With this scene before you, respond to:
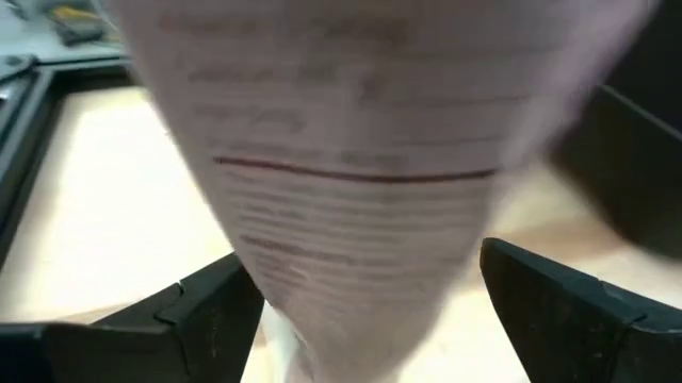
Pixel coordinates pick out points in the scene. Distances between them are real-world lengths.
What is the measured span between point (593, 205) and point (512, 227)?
0.062m

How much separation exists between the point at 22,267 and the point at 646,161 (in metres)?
0.329

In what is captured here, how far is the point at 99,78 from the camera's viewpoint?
28.5cm

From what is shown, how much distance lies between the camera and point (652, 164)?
6.75 inches

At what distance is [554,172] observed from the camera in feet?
0.803

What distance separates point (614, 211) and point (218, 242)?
24.4 cm

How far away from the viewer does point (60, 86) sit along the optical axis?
0.884ft

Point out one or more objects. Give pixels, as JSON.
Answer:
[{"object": "pink cereal box", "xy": [352, 160]}]

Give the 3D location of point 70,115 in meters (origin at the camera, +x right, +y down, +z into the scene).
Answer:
(-0.207, -0.061, 0.258)

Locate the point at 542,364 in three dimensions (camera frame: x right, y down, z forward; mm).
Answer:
(46, 39, 79)

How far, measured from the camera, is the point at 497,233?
212 mm

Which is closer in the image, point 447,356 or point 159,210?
point 447,356

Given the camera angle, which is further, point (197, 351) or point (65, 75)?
point (65, 75)

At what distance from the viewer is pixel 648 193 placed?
0.181m

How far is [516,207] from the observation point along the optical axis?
224 mm

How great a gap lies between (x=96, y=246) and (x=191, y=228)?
51 mm

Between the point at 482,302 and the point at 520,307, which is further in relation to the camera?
the point at 482,302

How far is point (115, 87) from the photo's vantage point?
286mm
